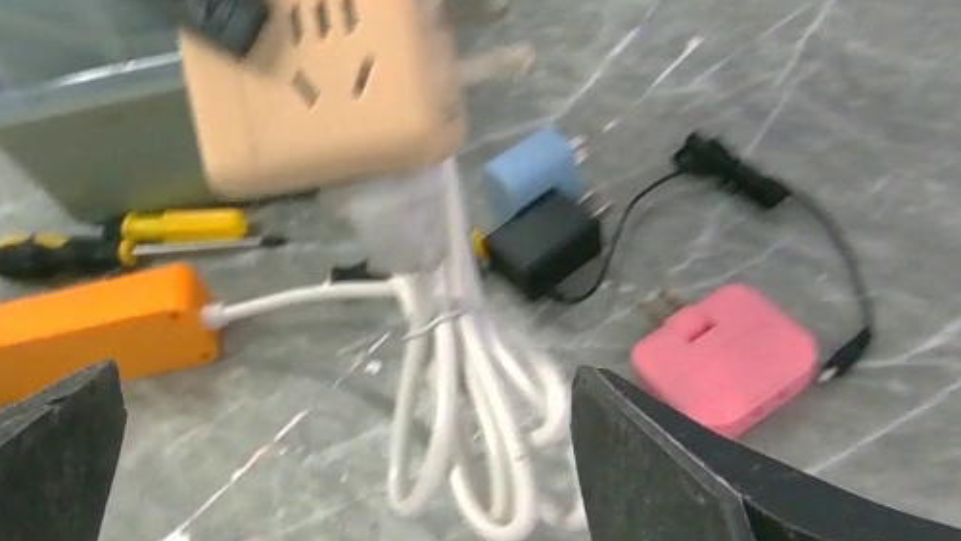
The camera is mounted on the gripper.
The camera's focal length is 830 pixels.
1. If the pink adapter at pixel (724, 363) and the orange block at pixel (8, 348) swapped places, which way would the orange block at pixel (8, 348) have to move across the image, left or right?
1: right 2: left
1
2. If the tan socket slides right in the image, does the sideways gap between it and the orange block at pixel (8, 348) get smaller?
1: no 2: yes
1
3. Suppose the pink adapter gets packed so it sits right over the tan socket. In the photo, does the pink adapter move left or right?
1: left 2: right
1
4. If the arm drove the camera straight at either of the pink adapter or the tan socket at the same speed, which would leave more time to stop before impact?
1: the pink adapter 2: the tan socket
1
